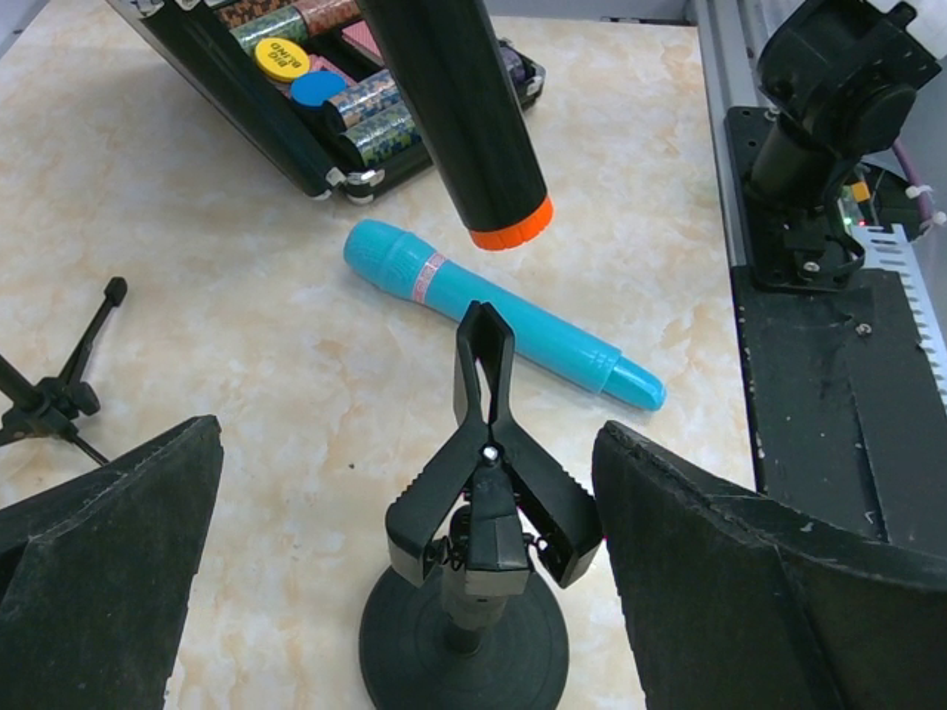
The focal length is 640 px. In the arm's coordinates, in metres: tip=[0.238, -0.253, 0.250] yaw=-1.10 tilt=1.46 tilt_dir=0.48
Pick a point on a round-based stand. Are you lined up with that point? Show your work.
Round-based stand: pixel (418, 676)
Where the gripper would land if it went straight down: (438, 630)
Gap right in the image: about -0.011 m
Gap up in the image: about -0.022 m
Image right, in the arm's axes = (cos(yaw), sin(yaw)) = (cos(-1.10), sin(-1.10)) = (0.454, -0.891)
Image up, in the arm's axes = (-sin(yaw), cos(yaw)) = (0.891, 0.454)
Move = gap right * image right + gap up * image up = -0.011 * (0.454, -0.891) + (-0.022) * (0.891, 0.454) = (-0.025, 0.000) m
New position = tip + move = (0.238, -0.253) + (-0.025, 0.000) = (0.213, -0.253) m
Distance to move = sqrt((-0.025)^2 + 0.000^2) = 0.025 m
Lined up (within 0.02 m)? 0.025 >= 0.02, so no
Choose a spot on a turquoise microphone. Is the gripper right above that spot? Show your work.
Turquoise microphone: pixel (391, 258)
Where the gripper would land if it went straight down: (438, 630)
Gap right in the image: about -0.024 m
Gap up in the image: about 0.235 m
Image right, in the arm's axes = (cos(yaw), sin(yaw)) = (cos(-1.10), sin(-1.10)) = (0.454, -0.891)
Image up, in the arm's axes = (-sin(yaw), cos(yaw)) = (0.891, 0.454)
Move = gap right * image right + gap up * image up = -0.024 * (0.454, -0.891) + 0.235 * (0.891, 0.454) = (0.198, 0.128) m
New position = tip + move = (0.238, -0.253) + (0.198, 0.128) = (0.436, -0.125) m
Distance to move = sqrt(0.198^2 + 0.128^2) = 0.236 m
Lined up (within 0.02 m)? 0.236 >= 0.02, so no
